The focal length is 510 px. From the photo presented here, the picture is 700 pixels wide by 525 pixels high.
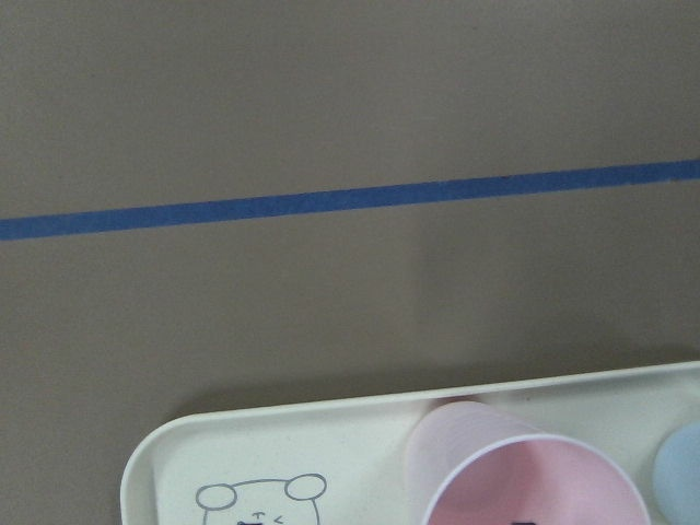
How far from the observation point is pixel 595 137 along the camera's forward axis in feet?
0.827

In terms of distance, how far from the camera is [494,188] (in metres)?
0.248

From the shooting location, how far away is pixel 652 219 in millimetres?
253

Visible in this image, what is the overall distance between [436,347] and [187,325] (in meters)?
0.118

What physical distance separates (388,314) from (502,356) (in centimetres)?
5.9

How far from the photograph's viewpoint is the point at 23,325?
0.766 feet

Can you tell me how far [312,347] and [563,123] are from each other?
0.542ft

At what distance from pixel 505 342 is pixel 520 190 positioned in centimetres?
7.5

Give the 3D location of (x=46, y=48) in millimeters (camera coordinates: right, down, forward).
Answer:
(-143, -102, 238)

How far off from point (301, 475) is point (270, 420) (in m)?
0.030

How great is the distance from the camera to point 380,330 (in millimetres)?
243

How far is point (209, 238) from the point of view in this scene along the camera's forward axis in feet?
0.787

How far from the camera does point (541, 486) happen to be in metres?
0.234

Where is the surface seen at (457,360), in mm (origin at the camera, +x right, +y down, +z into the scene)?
(52, 46, 245)

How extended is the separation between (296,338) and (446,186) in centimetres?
10.3

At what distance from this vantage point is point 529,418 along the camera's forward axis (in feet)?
0.794

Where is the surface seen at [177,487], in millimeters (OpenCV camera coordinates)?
(-79, 102, 233)

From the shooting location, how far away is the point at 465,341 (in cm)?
24.5
